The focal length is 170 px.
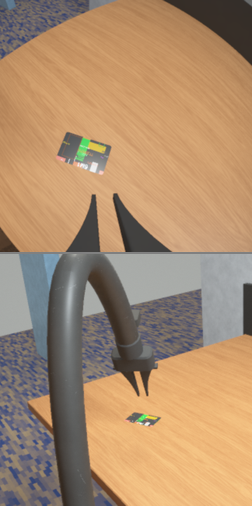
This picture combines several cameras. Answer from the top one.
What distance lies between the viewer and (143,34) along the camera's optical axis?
44.1 centimetres

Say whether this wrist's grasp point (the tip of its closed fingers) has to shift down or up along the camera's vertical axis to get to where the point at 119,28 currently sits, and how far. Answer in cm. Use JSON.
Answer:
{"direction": "up", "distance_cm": 35.9}

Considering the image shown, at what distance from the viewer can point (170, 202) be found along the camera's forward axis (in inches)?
10.89

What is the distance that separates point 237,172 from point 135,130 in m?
0.267

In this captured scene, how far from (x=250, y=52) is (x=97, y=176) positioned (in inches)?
27.76

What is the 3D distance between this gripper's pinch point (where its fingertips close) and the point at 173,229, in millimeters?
185

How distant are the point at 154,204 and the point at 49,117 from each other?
0.248 m

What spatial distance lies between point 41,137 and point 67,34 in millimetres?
299

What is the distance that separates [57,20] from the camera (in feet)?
5.814

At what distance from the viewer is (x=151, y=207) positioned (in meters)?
0.266

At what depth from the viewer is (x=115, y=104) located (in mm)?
329

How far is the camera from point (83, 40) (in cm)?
39.0

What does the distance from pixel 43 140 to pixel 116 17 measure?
1.440ft

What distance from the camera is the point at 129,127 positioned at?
31.5 cm

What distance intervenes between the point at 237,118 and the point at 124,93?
1.030 ft

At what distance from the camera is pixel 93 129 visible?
29.9 cm

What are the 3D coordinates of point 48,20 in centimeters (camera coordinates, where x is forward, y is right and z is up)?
(174.6, -95.6, 142.8)

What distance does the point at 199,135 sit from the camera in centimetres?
34.2

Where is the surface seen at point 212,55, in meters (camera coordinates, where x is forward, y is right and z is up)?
(0.475, 0.296, 0.225)

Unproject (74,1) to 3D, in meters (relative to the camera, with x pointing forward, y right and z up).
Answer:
(2.032, -0.696, 1.967)

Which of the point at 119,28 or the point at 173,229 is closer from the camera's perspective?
the point at 173,229
